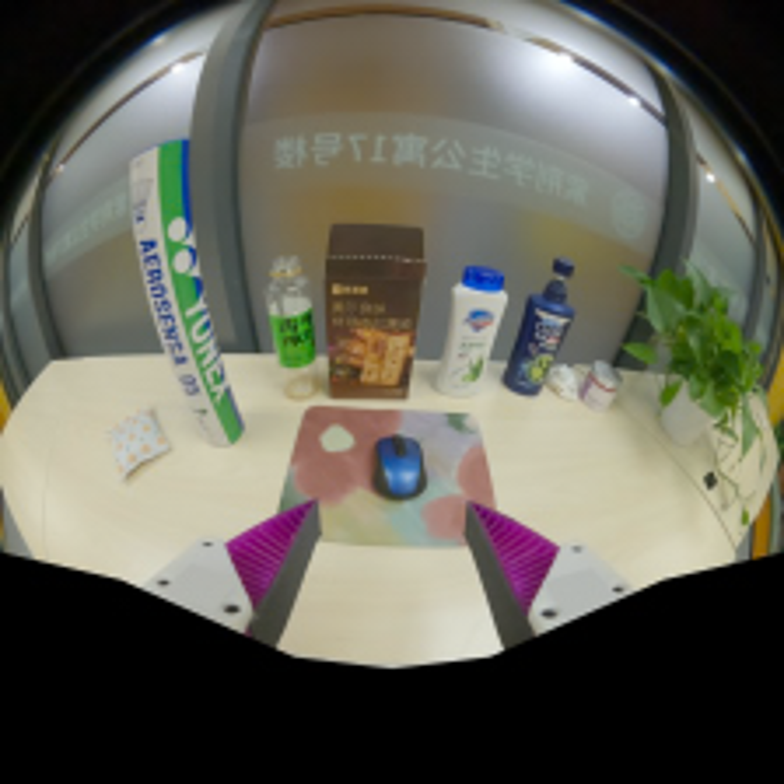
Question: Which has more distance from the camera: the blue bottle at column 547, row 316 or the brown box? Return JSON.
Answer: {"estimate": "blue bottle"}

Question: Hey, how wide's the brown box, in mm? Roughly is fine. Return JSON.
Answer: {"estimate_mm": 113}

